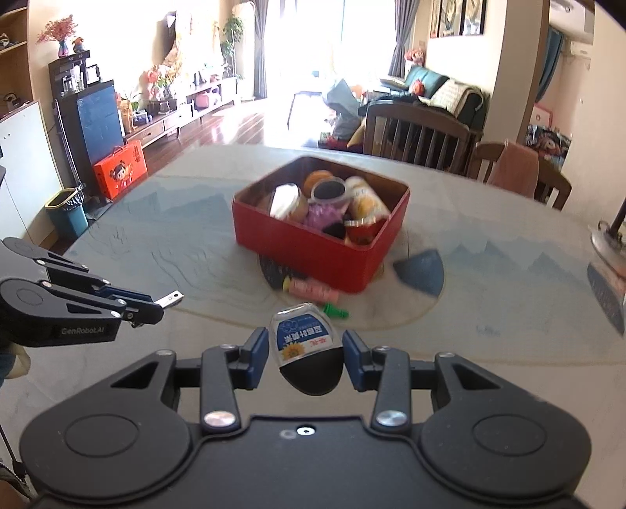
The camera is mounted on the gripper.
Q1. which one is more distant the bin near (69, 212) or the orange box near (119, 170)
A1. the orange box

Q2. Work out how much farther pixel (418, 299) lies from the camera than pixel (346, 382) does.
A2. 7.3 cm

Q3. Is the pink cloth near (513, 168) or is pixel (261, 348) the farther one from the camera?
A3. the pink cloth near (513, 168)

Q4. Along the viewing direction, how far away is pixel (418, 340)?
A4. 27.0 cm

Q5. Quick one: pixel (195, 218) or pixel (207, 385), which is farther out from the camera?
A5. pixel (195, 218)

